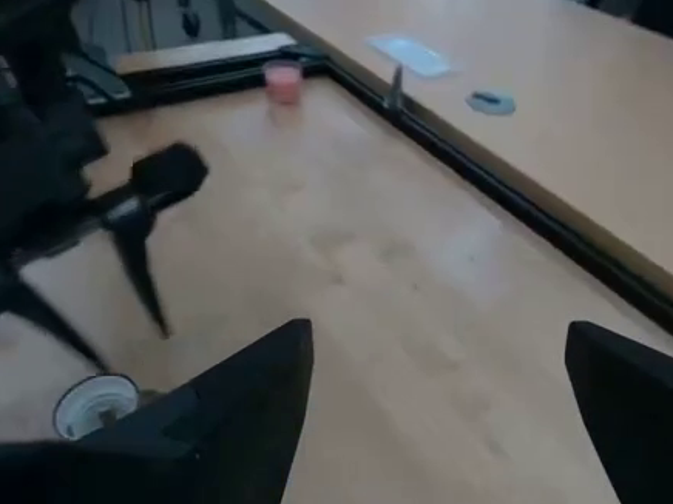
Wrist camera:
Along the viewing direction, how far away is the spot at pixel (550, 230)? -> about 501 millimetres
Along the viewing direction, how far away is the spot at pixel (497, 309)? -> about 431 millimetres
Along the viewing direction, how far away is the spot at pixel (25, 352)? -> about 397 millimetres
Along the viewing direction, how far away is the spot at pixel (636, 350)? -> about 82 millimetres
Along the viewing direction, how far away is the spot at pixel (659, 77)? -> about 837 millimetres
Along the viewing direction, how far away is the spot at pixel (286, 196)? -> about 541 millimetres
